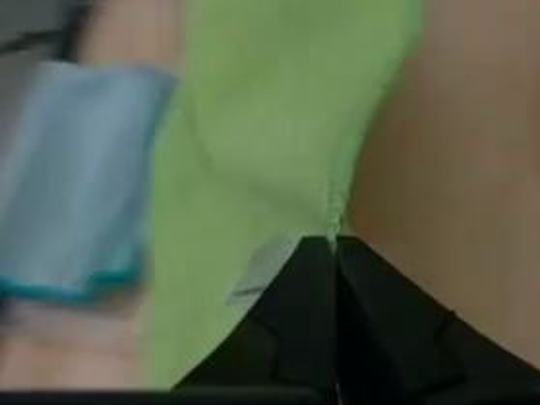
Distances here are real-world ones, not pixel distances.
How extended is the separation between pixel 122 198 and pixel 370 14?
1.058 feet

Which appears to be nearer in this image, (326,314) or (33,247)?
(326,314)

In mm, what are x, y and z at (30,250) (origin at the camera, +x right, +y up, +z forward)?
(-167, -33, 440)

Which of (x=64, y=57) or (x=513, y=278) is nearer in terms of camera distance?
(x=513, y=278)

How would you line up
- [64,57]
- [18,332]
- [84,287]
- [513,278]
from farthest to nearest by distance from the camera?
[64,57], [18,332], [84,287], [513,278]

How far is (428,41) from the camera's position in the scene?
1.309 ft

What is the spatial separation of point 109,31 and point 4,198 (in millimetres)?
198

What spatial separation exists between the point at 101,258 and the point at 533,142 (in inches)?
10.95

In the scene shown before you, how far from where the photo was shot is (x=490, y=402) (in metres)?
0.052

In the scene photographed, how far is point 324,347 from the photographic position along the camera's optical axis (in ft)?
0.223

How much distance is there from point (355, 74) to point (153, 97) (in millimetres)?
328

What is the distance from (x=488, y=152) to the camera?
347 millimetres

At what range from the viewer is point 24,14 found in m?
2.474

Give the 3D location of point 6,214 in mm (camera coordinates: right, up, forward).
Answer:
(-185, -8, 446)

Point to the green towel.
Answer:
[328,206]

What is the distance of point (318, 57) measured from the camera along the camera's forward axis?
163mm

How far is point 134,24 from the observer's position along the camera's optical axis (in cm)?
55.7

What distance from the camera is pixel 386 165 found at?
1.229 feet
